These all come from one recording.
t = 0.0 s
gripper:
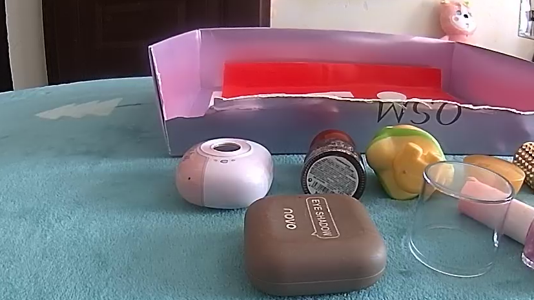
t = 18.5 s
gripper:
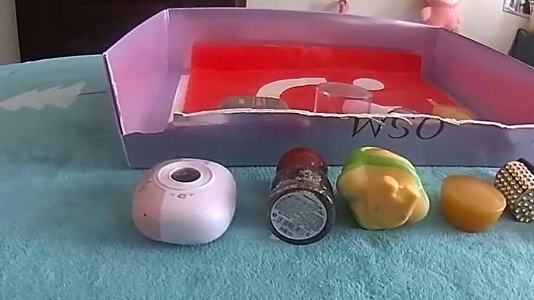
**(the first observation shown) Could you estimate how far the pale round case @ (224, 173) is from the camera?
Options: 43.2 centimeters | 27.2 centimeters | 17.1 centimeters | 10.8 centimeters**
17.1 centimeters

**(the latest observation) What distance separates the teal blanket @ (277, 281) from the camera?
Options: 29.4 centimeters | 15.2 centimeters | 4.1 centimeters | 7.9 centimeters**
15.2 centimeters

